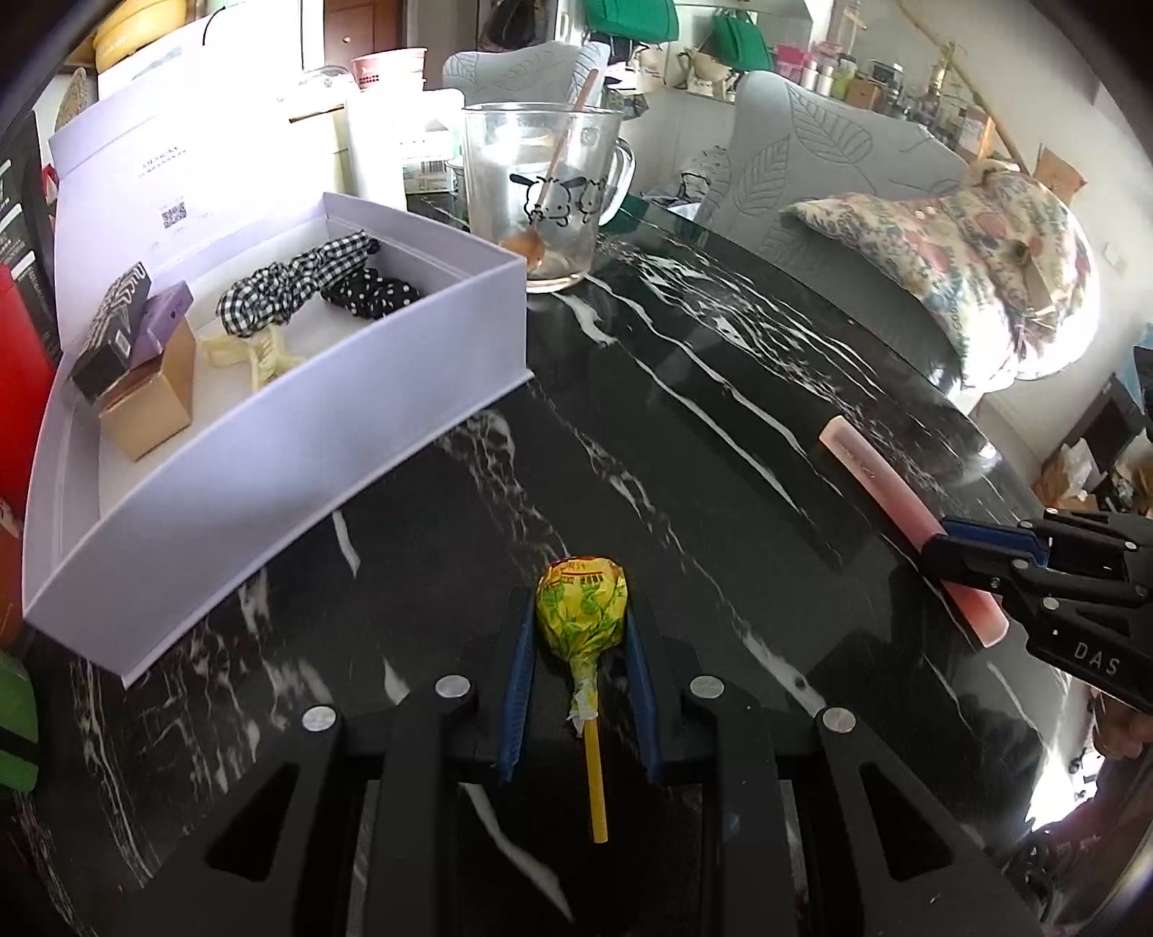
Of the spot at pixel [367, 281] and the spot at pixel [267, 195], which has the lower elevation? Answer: The spot at pixel [367, 281].
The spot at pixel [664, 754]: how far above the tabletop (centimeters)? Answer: 4.8 cm.
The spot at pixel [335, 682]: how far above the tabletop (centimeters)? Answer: 0.0 cm.
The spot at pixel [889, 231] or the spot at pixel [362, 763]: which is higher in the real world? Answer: The spot at pixel [889, 231].
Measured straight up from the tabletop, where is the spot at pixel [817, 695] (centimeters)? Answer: 0.0 cm.
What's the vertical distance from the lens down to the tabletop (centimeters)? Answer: 12.8 cm.
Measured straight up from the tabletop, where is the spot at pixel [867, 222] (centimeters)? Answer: 6.1 cm.
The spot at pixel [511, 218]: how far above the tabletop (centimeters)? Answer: 5.0 cm.
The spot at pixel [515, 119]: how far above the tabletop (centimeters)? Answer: 10.6 cm.
